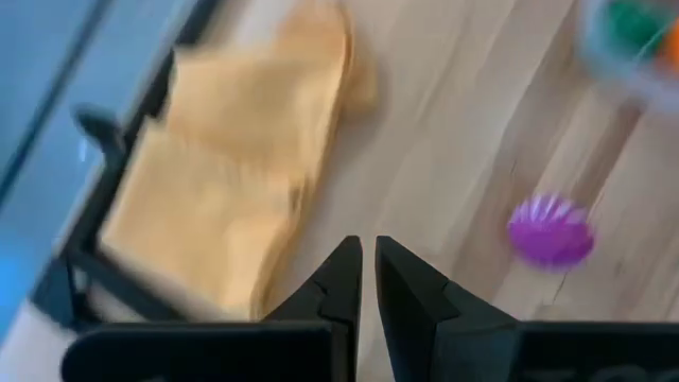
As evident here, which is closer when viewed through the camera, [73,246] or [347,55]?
[347,55]

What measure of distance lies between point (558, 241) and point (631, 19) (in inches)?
6.59

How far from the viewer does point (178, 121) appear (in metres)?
0.329

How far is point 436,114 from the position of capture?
0.993 ft

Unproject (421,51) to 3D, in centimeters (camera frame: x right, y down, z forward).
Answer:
(7.2, -12.9, 30.9)

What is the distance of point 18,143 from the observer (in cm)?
129.9

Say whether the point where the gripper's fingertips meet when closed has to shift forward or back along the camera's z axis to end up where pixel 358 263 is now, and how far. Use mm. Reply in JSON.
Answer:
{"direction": "back", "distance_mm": 25}

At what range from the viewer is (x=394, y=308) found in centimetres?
8.3

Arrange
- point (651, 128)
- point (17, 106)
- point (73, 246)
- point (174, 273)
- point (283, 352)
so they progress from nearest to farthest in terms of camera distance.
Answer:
1. point (283, 352)
2. point (651, 128)
3. point (174, 273)
4. point (73, 246)
5. point (17, 106)

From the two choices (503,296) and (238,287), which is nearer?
(503,296)

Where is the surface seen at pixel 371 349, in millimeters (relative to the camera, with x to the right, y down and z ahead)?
(26, 135, 298)

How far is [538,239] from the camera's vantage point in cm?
25.3

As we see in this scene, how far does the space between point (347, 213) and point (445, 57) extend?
16.4 centimetres

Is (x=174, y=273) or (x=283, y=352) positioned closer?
(x=283, y=352)

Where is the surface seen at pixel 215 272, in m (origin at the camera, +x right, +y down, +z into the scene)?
(-0.117, 0.072, 0.318)

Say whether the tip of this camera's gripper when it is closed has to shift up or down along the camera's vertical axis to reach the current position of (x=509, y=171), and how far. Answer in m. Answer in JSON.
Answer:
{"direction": "up", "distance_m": 0.038}

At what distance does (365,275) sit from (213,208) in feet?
0.509

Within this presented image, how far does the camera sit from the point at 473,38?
0.301 metres

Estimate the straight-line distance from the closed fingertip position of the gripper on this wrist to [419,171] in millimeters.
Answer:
205

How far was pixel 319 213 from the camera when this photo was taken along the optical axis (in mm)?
316

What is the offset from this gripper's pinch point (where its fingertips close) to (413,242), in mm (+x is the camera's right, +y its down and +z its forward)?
(52, 23, 189)

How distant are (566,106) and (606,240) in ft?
0.368

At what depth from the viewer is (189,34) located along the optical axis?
0.355 m

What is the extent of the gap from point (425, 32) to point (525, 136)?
12.7 centimetres

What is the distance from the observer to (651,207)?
263 millimetres

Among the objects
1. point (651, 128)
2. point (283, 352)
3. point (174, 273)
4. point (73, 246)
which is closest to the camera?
point (283, 352)

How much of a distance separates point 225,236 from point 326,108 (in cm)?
15.0
